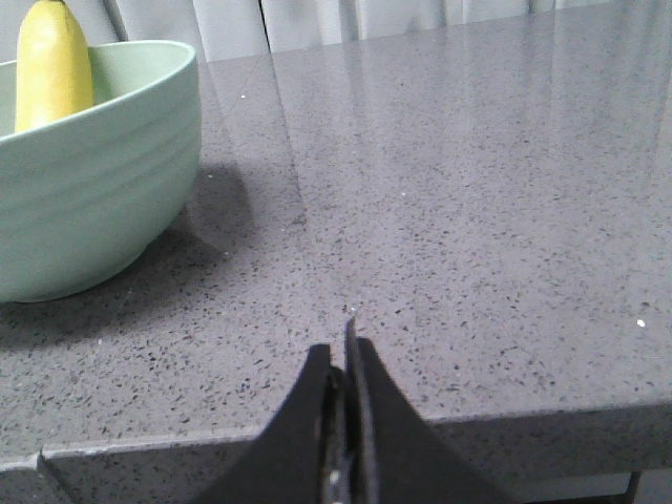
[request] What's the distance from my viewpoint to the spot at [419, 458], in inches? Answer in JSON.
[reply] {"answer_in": 2.8}
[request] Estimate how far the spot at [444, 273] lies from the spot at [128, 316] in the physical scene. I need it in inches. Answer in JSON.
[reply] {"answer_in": 6.0}
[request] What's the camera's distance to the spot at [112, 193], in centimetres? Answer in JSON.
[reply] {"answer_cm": 21.9}
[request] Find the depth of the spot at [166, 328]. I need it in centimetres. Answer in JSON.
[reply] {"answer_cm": 23.8}
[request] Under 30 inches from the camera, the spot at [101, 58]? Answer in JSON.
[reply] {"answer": true}
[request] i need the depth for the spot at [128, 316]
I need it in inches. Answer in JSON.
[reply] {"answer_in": 9.8}
